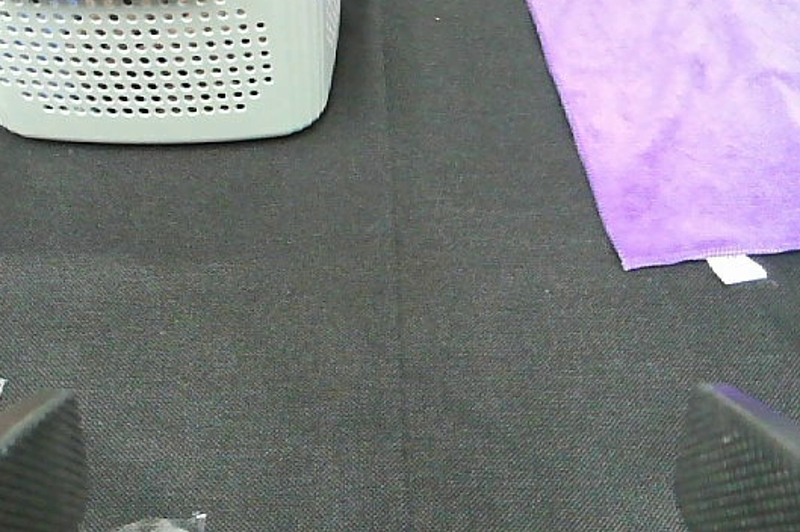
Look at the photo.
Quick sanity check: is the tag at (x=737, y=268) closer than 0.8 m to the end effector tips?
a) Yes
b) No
a
